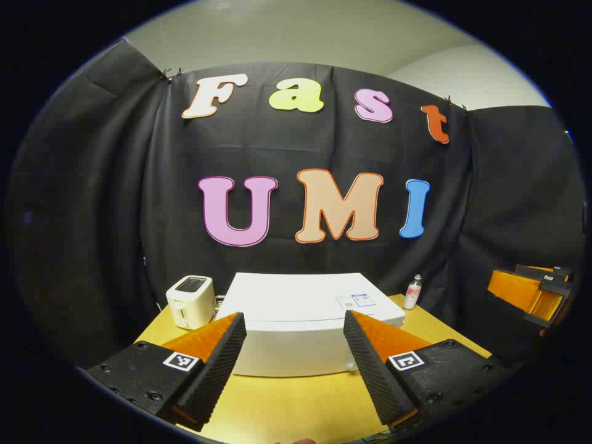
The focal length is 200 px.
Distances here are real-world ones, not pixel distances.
How far is the spot at pixel <200, 340> from the spot at pixel <151, 171>?
Answer:
Roughly 33.9 inches in a straight line.
Could you estimate how far the spot at pixel <278, 253> is from the camera?
Answer:
Depth: 28.7 inches.
If I'm looking through this camera, how far away is the spot at pixel <267, 219>?
Answer:
Looks like 28.0 inches.
